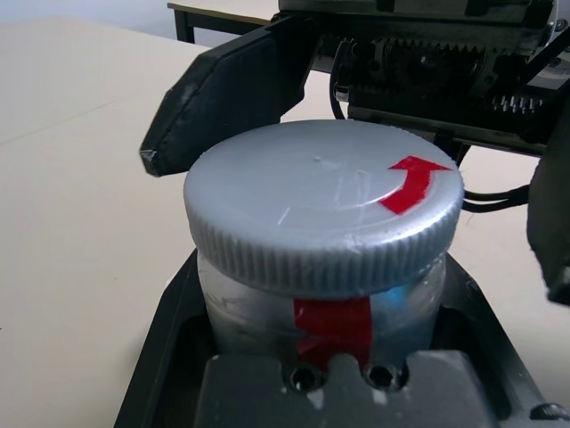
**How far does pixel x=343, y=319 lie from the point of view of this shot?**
6.7 centimeters

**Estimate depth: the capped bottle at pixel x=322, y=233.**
6.2 centimeters

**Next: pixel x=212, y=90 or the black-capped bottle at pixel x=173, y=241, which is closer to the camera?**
No black-capped bottle in view, so I can't say.

